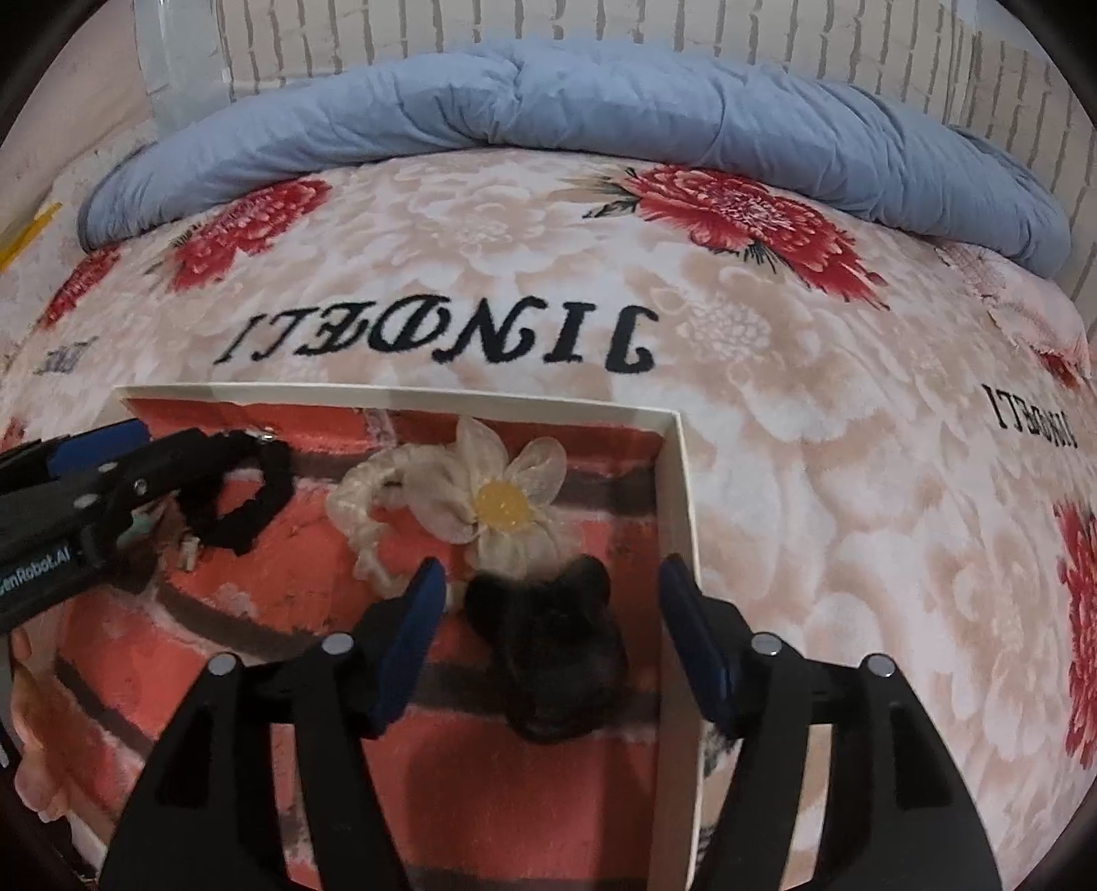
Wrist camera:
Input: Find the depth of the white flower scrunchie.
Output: 5.3 inches
